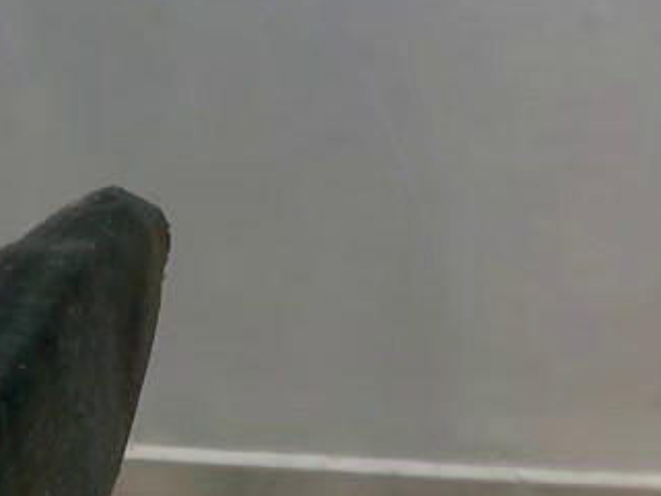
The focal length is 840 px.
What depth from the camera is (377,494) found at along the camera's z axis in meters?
1.019

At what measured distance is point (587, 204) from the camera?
0.772 m

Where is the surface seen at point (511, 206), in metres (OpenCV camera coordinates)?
(0.174, -0.041, 0.787)

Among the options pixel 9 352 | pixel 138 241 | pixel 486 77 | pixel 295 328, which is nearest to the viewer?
pixel 9 352

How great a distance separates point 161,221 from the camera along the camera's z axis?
0.106m

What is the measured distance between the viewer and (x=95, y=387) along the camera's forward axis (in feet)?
0.264

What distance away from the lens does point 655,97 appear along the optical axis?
0.717 metres

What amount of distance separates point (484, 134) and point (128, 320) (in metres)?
0.702

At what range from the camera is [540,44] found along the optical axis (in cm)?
72.0

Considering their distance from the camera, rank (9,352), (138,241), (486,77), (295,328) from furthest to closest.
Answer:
1. (295,328)
2. (486,77)
3. (138,241)
4. (9,352)

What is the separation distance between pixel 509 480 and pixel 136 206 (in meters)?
0.936

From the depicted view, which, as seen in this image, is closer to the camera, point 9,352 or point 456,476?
point 9,352

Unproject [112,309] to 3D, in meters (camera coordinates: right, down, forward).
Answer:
(-0.021, 0.006, 0.084)

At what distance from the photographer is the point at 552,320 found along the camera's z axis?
836 mm

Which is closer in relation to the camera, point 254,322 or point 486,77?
point 486,77

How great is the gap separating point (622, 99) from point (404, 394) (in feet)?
1.312

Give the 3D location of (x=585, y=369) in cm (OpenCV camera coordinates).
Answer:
(26.5, 12.4, 86.1)

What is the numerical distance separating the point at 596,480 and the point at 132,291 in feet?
3.090

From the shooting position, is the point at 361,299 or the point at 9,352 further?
the point at 361,299

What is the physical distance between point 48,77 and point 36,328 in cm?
81.4

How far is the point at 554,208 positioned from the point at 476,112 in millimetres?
120

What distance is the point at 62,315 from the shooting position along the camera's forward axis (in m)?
0.072

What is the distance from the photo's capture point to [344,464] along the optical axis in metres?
1.007
